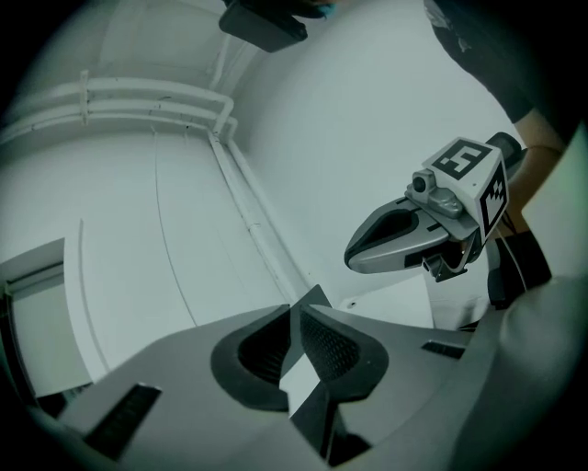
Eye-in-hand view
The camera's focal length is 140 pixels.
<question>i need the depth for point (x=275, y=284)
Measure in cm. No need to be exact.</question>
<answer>88 cm</answer>
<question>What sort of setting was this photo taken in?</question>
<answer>It was taken indoors, in a room with plain white walls.</answer>
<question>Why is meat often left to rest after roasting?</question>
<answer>Resting helps the meat keep its juices when it is cut.</answer>
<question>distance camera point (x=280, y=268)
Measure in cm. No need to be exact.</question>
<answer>85 cm</answer>
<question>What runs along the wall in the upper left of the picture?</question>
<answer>White pipes</answer>
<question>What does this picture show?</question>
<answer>A fisheye view past a gripper's dark, textured fingers shows a second grey gripper with a marker-covered cube on the right, in a white-walled room with pipes.</answer>
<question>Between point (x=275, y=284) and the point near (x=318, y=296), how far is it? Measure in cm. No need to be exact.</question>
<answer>29 cm</answer>
